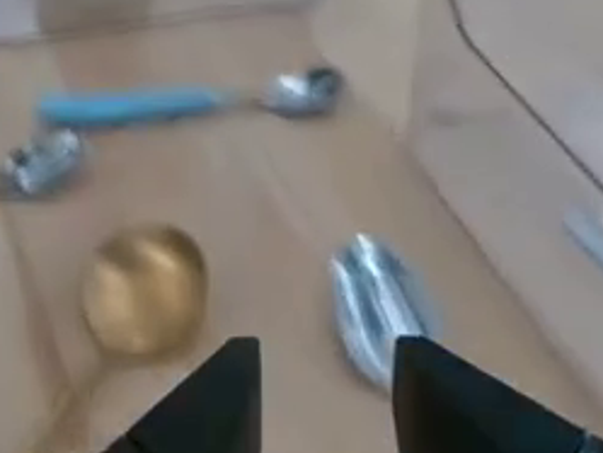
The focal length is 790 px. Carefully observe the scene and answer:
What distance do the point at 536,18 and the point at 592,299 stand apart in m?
0.219

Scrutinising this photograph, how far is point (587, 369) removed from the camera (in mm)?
315

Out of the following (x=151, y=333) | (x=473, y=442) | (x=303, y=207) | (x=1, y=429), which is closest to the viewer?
(x=473, y=442)

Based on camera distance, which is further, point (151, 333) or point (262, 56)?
point (262, 56)

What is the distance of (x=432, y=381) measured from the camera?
0.090 meters

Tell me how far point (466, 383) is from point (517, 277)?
0.264m

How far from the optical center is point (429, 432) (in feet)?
0.294

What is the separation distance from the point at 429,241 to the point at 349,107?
95mm

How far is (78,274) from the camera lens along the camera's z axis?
0.317 meters

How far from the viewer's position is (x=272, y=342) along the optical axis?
306 millimetres

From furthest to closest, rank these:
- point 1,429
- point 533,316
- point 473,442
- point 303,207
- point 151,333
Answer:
point 303,207
point 533,316
point 151,333
point 1,429
point 473,442

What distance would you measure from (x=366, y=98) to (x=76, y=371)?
0.701 ft

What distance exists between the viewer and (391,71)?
0.436 meters

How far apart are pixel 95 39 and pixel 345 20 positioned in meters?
0.146

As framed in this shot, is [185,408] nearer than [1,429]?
Yes

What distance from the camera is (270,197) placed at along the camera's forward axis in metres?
0.360

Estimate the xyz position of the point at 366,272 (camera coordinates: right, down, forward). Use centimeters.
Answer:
(2.5, 1.8, 31.0)

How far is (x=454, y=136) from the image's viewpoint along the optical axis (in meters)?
0.402

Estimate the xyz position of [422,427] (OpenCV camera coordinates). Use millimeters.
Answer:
(14, 23, 92)

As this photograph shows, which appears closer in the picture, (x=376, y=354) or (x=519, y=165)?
(x=376, y=354)

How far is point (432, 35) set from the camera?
18.30 inches

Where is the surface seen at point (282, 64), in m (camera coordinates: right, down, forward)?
(-0.011, -0.089, 0.430)
